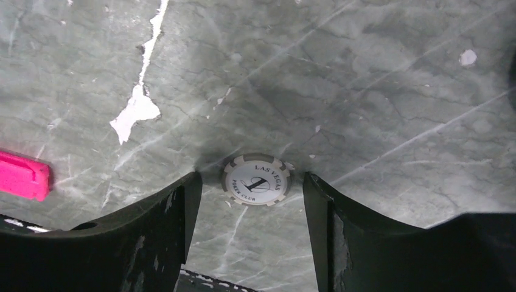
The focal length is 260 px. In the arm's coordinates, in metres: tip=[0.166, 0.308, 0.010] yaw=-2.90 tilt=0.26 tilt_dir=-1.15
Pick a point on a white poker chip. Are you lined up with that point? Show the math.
White poker chip: pixel (257, 174)
Where the gripper would land: (252, 177)
Error right in the picture ≈ 0.002 m
Error up in the picture ≈ 0.004 m
Picture right, in the arm's axes = (cos(yaw), sin(yaw)) = (cos(-2.90), sin(-2.90)) = (-0.971, -0.239)
Picture up, in the arm's axes = (-sin(yaw), cos(yaw)) = (0.239, -0.971)
Move = error right * picture right + error up * picture up = 0.002 * (-0.971, -0.239) + 0.004 * (0.239, -0.971) = (-0.001, -0.004) m
Goal = tip + move = (0.166, 0.308) + (-0.001, -0.004) = (0.165, 0.304) m
Distance to move = sqrt((-0.001)^2 + (-0.004)^2) = 0.004 m
Lined up (within 0.02 m)? 0.004 < 0.02, so yes
